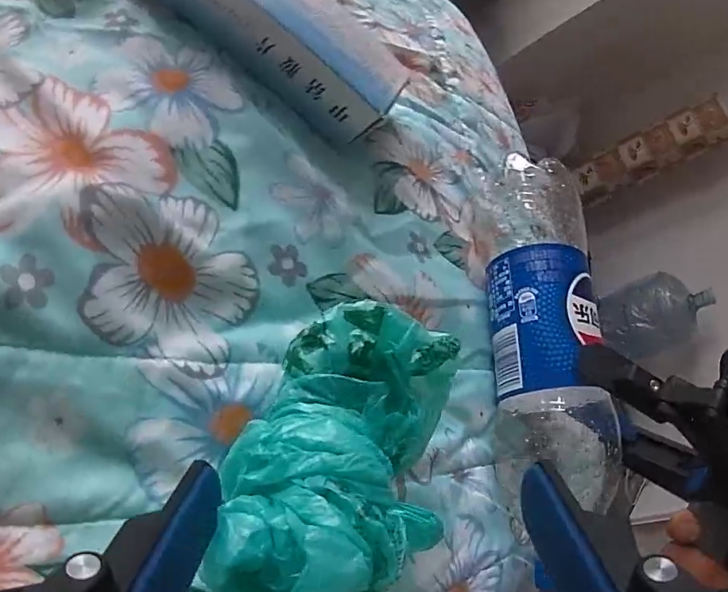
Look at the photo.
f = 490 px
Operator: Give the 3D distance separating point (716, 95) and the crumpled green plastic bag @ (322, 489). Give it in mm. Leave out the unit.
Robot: 1644
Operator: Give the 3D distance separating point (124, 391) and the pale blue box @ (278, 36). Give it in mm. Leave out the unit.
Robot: 179
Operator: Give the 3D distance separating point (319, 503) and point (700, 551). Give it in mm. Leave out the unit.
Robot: 220
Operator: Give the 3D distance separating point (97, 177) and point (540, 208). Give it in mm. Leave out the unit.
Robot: 235
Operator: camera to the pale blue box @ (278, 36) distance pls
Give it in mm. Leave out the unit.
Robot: 213
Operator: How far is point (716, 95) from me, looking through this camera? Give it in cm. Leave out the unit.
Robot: 112.8
